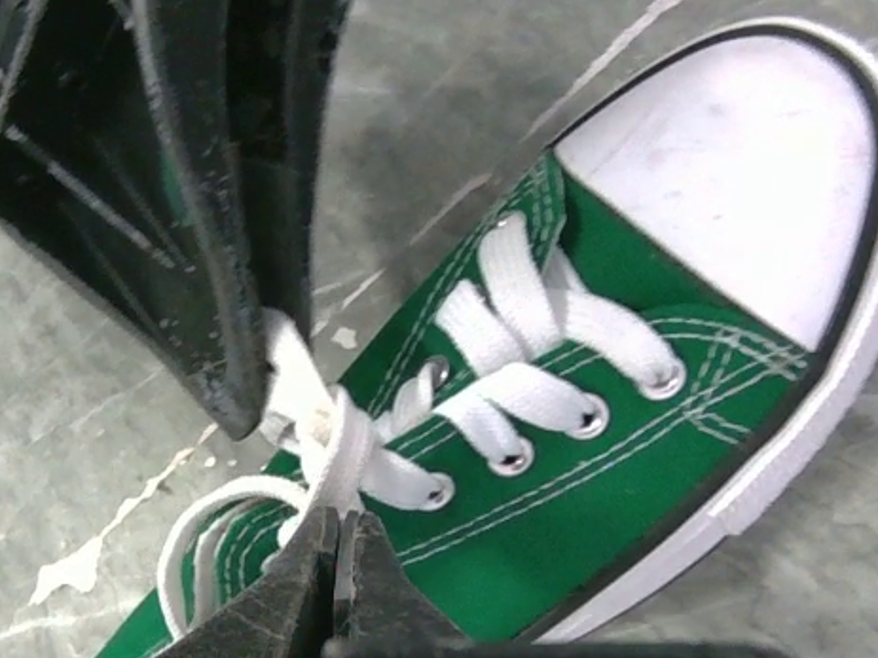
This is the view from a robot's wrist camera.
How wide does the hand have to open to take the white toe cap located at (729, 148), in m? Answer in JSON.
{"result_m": 0.054}
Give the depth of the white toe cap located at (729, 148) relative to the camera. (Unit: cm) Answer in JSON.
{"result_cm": 16.1}
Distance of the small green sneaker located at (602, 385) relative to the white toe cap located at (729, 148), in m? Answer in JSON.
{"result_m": 0.052}
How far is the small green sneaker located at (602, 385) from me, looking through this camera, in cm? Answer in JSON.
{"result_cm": 16.8}
